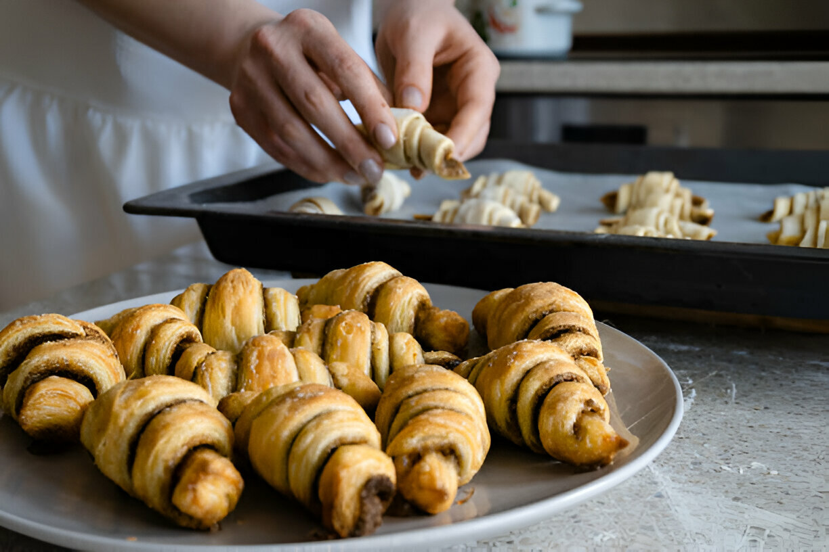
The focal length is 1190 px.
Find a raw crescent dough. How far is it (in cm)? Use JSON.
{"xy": [421, 147], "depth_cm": 73.7}
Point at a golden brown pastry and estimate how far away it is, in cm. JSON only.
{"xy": [358, 350], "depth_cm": 53.9}
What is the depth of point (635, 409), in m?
0.53
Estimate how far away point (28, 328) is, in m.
0.53
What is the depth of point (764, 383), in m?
0.61
